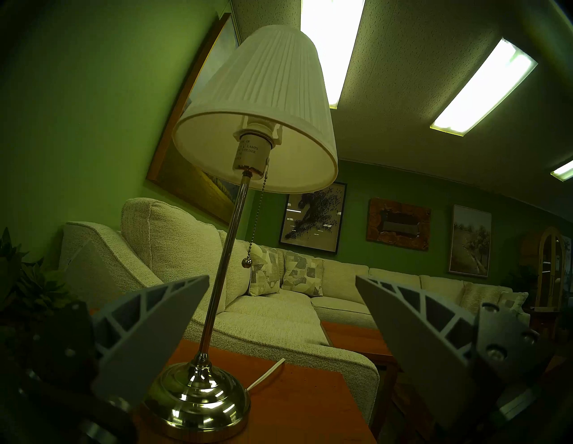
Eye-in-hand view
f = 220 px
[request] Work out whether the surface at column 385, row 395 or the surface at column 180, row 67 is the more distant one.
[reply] As for the surface at column 385, row 395 and the surface at column 180, row 67, the farther away is the surface at column 180, row 67.
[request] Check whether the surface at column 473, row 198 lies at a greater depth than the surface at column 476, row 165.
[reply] Yep.
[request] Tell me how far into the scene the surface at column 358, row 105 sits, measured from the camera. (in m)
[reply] Relative to the camera, the surface at column 358, row 105 sits at a depth of 2.17 m.
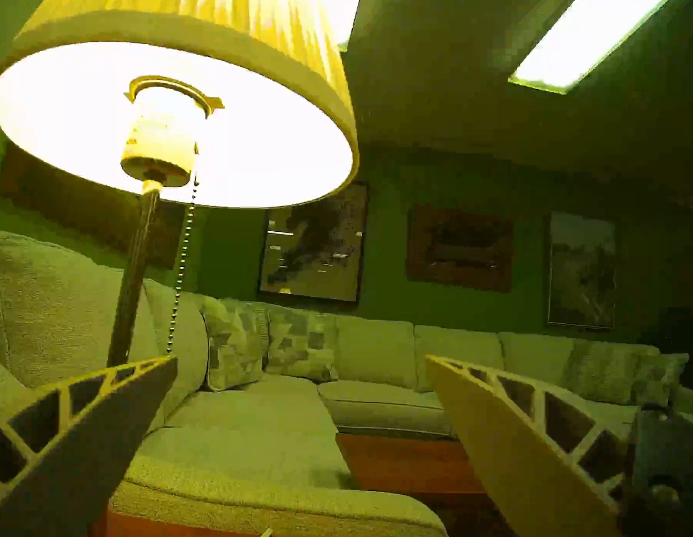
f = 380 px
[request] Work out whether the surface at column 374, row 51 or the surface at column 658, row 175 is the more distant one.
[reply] As for the surface at column 374, row 51 and the surface at column 658, row 175, the farther away is the surface at column 658, row 175.
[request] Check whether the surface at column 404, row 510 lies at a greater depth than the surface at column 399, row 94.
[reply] Nope.
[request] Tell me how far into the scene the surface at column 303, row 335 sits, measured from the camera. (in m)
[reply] Relative to the camera, the surface at column 303, row 335 sits at a depth of 2.26 m.
